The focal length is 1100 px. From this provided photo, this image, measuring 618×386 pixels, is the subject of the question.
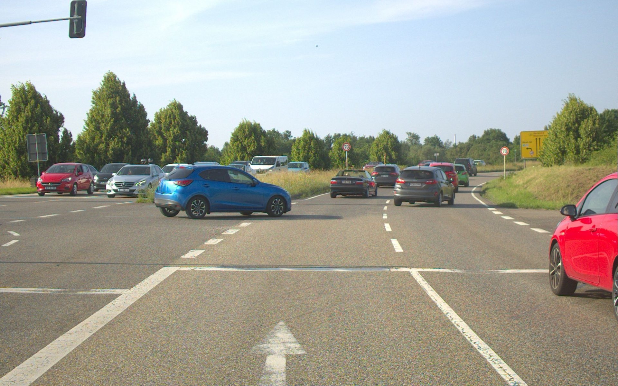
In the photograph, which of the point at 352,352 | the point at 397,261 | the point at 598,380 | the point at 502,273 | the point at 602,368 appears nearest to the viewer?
the point at 598,380

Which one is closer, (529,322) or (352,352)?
(352,352)

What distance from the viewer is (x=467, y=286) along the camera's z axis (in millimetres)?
13919

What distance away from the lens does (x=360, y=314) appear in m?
11.3

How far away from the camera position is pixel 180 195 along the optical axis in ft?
96.4

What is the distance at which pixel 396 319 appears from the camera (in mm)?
10889

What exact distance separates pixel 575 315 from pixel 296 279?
4.30m

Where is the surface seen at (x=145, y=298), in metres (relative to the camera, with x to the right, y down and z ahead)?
(-1.83, 1.24, 12.53)

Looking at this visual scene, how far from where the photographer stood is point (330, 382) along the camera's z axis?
25.6ft

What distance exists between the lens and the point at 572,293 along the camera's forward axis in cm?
1259

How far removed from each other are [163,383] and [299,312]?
3850mm

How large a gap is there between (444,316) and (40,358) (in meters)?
4.27

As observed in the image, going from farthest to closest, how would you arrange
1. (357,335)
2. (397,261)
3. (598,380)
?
(397,261)
(357,335)
(598,380)

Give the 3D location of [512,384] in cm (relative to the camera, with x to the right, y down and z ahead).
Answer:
(144, 136, 772)

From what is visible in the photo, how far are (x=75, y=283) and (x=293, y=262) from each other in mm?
4139

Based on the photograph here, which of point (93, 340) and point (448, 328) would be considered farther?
point (448, 328)

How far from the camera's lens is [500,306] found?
39.5 feet

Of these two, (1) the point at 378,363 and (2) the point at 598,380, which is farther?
(1) the point at 378,363

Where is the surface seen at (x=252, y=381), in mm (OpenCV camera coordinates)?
(-385, 1358, 7836)

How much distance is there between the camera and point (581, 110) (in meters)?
73.2

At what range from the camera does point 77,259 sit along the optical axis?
17359 millimetres

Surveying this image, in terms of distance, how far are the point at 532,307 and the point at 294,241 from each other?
9829 millimetres

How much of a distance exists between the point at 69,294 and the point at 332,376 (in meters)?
5.73
